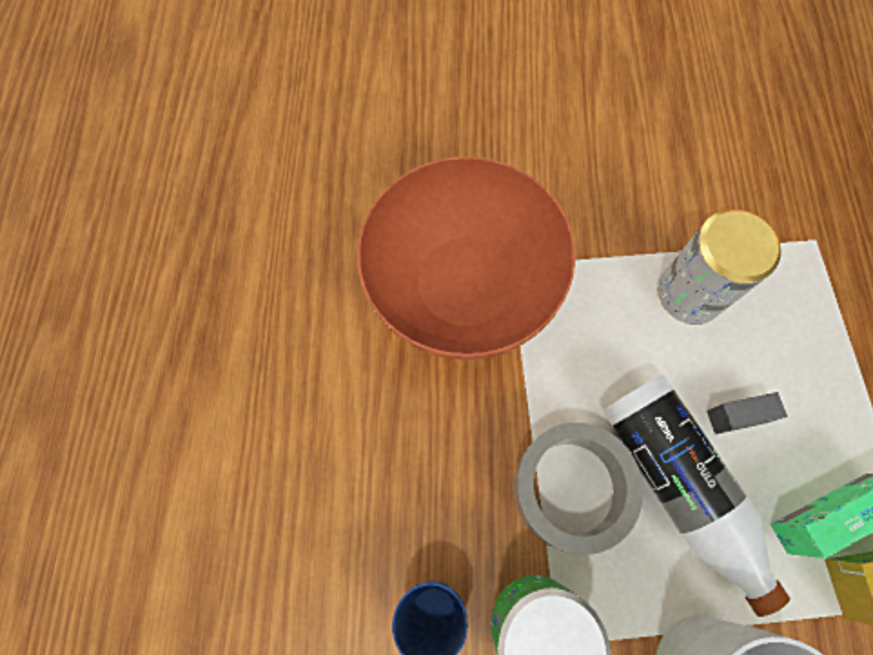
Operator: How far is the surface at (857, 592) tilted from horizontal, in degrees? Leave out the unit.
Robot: 90
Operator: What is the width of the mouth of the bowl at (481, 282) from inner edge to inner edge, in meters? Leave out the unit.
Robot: 0.189
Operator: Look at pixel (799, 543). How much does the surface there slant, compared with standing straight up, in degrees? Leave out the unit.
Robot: 0
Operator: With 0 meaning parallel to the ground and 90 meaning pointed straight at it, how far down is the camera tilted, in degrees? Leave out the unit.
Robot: 73
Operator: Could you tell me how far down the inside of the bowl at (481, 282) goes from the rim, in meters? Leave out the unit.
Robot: 0.075
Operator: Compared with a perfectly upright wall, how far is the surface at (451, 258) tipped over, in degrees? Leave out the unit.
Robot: 90
